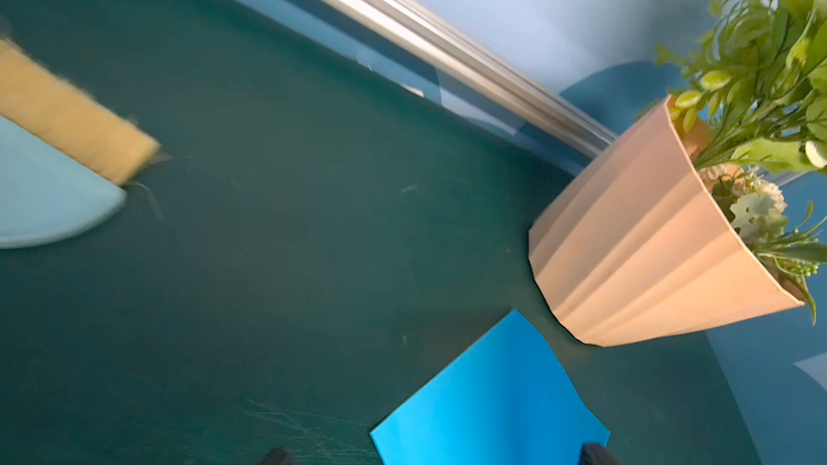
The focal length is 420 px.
Tell me how much farther the gripper must advance to line up with the ribbed tan flowerpot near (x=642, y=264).
approximately 21.2 centimeters
Tell me the sideways distance I'd have to cover to line up with the ribbed tan flowerpot.
right: 16.2 centimeters
